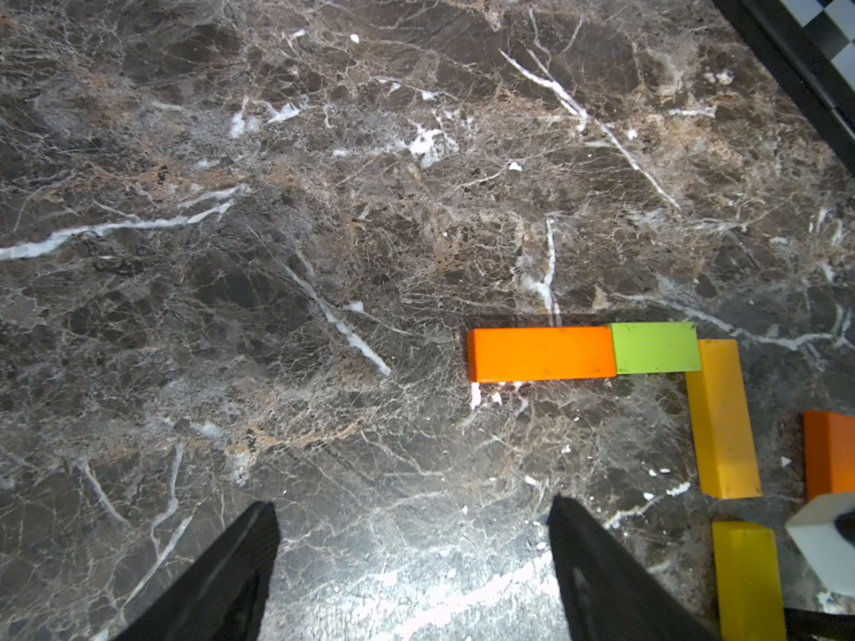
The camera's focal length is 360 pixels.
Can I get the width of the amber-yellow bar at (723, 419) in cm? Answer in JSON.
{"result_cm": 3.4}

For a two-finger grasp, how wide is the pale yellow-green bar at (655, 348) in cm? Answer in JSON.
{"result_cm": 3.0}

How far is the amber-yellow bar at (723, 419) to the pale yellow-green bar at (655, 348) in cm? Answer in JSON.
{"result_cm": 5.9}

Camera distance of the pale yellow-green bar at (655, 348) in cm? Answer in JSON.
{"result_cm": 22.4}

